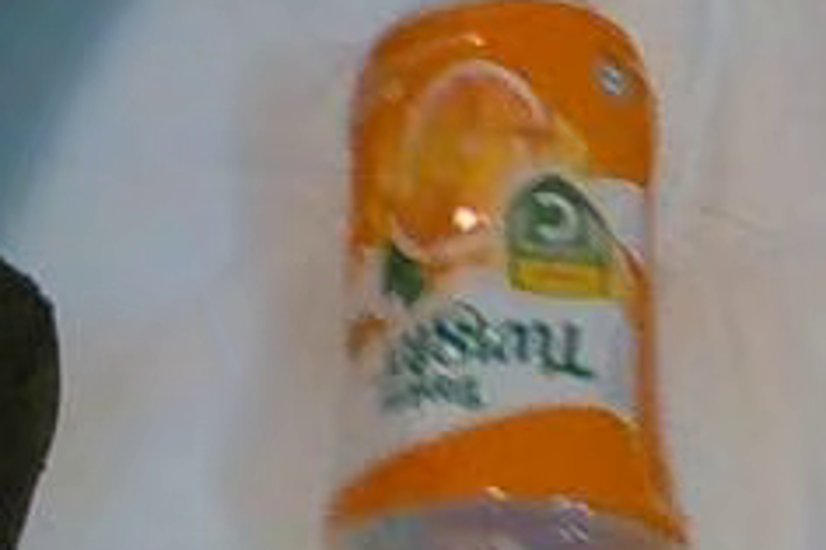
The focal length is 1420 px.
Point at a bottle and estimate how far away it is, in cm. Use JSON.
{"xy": [502, 523], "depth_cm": 20.3}
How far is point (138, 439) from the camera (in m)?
0.245
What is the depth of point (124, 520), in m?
0.237
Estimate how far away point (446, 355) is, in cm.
21.2
